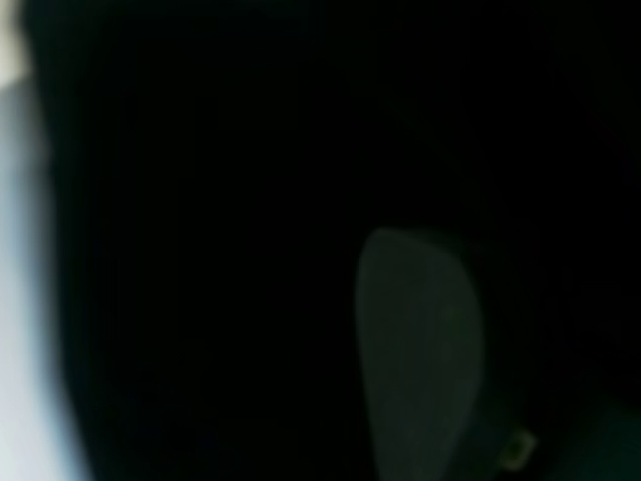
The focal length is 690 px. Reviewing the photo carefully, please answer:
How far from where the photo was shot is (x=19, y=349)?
0.487ft

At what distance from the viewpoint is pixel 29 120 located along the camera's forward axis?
164 mm

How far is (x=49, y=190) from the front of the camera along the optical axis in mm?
156

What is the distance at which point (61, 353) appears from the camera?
14.3cm

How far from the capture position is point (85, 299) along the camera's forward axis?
14.2cm

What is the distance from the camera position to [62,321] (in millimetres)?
145

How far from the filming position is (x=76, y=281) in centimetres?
14.5

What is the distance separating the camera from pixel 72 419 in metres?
0.139
